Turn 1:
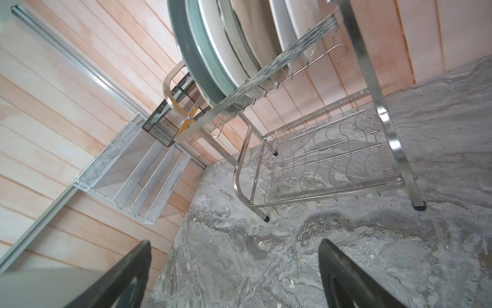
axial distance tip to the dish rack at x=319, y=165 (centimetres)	34.8
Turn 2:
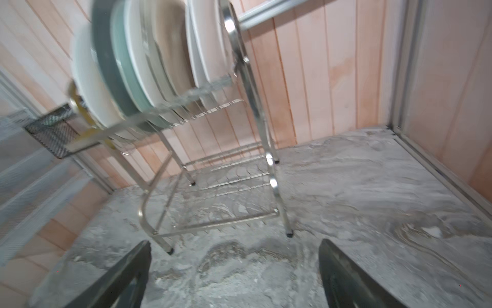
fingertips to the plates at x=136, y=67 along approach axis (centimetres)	19.3
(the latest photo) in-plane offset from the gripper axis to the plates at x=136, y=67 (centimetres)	13.7 left; 8.0 up
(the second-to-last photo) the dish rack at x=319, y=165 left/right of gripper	right
